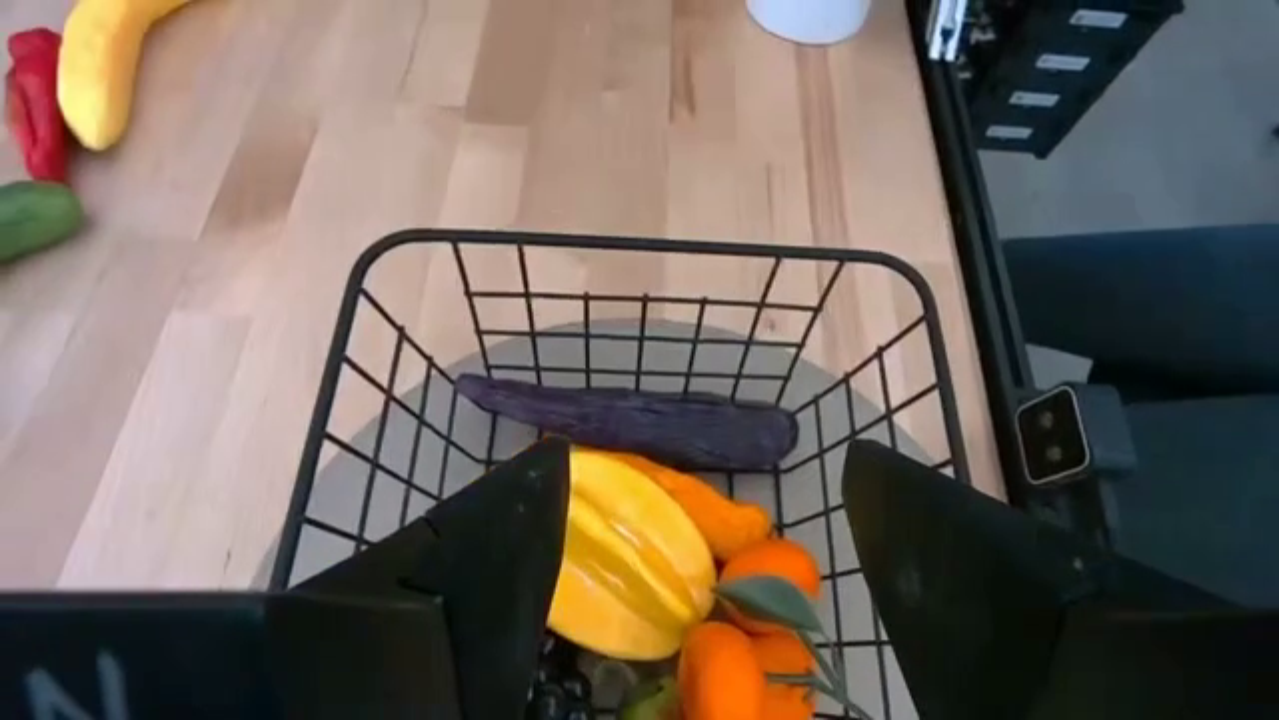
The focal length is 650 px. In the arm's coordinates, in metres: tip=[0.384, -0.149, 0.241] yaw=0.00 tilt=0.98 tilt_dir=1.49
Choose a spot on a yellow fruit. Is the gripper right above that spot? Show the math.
Yellow fruit: pixel (622, 551)
Where the gripper would land: (615, 698)
Error right in the picture ~ -0.001 m
Error up in the picture ~ 0.053 m
Picture right, in the arm's axes = (cos(yaw), sin(yaw)) = (cos(0.00), sin(0.00)) = (1.000, 0.000)
Picture up, in the arm's axes = (-sin(yaw), cos(yaw)) = (0.000, 1.000)
Move = error right * picture right + error up * picture up = -0.001 * (1.000, 0.000) + 0.053 * (0.000, 1.000) = (-0.001, 0.053) m
Goal = tip + move = (0.384, -0.149) + (-0.001, 0.053) = (0.383, -0.096) m
Distance to move = sqrt((-0.001)**2 + 0.053**2) = 0.053 m
Lined up (within 0.02 m)? 0.053 >= 0.02, so no
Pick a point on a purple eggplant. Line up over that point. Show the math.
Purple eggplant: pixel (630, 425)
Where the gripper would land: (615, 698)
Error right in the picture ~ 0.003 m
Error up in the picture ~ 0.122 m
Picture right, in the arm's axes = (cos(yaw), sin(yaw)) = (cos(0.00), sin(0.00)) = (1.000, 0.000)
Picture up, in the arm's axes = (-sin(yaw), cos(yaw)) = (0.000, 1.000)
Move = error right * picture right + error up * picture up = 0.003 * (1.000, 0.000) + 0.122 * (0.000, 1.000) = (0.003, 0.122) m
Goal = tip + move = (0.384, -0.149) + (0.003, 0.122) = (0.387, -0.027) m
Distance to move = sqrt(0.003**2 + 0.122**2) = 0.122 m
Lined up to begin with (within 0.02 m)? 0.122 >= 0.02, so no
